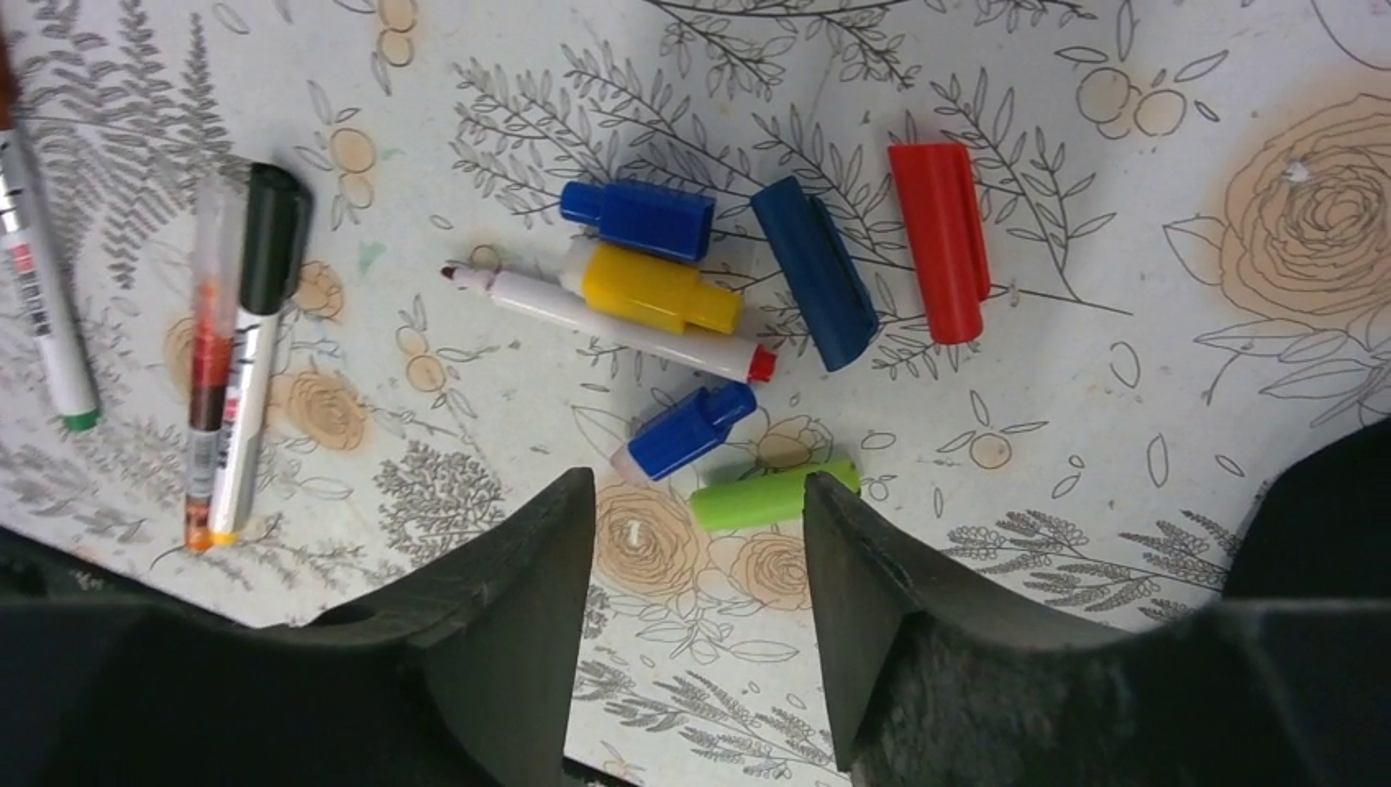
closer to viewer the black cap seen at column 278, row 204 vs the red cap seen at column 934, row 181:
red cap
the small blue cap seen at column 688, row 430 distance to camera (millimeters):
173
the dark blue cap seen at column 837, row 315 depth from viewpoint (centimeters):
15
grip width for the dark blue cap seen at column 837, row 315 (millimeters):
14
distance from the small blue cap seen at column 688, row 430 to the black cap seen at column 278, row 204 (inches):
5
